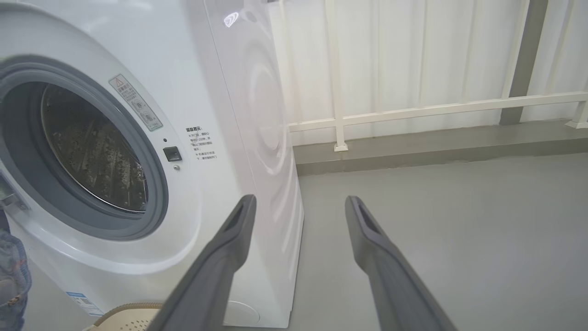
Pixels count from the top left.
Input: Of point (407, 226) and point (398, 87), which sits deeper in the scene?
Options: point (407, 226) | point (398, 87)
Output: point (398, 87)
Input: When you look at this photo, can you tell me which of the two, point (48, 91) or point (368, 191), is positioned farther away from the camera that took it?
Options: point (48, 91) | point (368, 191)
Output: point (368, 191)
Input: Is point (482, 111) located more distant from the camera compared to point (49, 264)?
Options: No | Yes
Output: Yes
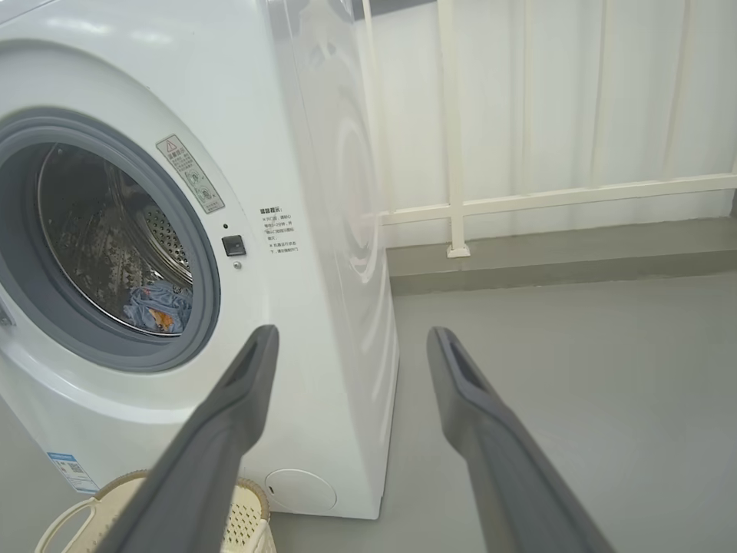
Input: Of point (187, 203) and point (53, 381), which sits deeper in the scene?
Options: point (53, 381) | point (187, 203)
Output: point (53, 381)
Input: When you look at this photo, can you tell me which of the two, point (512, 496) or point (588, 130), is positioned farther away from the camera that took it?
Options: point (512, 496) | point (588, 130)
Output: point (588, 130)
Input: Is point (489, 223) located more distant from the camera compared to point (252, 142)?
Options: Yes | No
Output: Yes
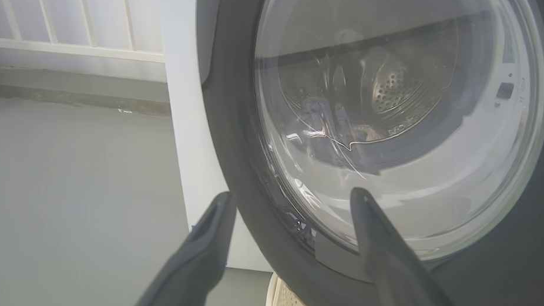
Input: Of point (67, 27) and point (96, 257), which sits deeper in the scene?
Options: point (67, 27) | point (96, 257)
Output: point (67, 27)
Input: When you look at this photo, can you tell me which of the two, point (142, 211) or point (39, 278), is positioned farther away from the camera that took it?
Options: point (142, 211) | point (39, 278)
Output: point (142, 211)
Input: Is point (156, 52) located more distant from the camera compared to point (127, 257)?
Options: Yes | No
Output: Yes
